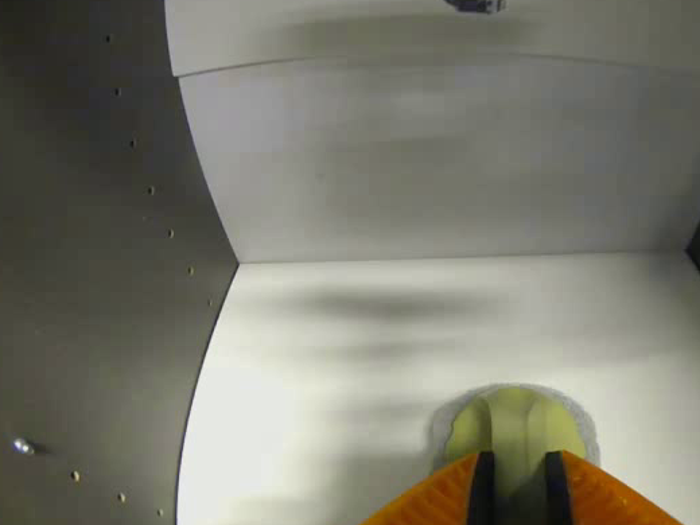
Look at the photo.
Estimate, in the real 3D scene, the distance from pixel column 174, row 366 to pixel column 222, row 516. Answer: Around 0.092 meters, point to point.
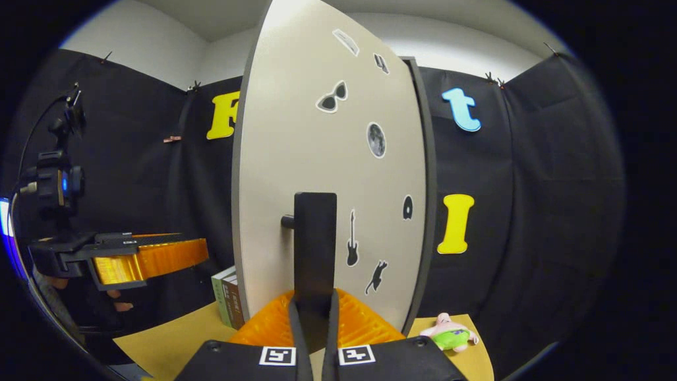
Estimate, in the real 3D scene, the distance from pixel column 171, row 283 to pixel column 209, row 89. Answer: Around 0.820 meters, point to point.
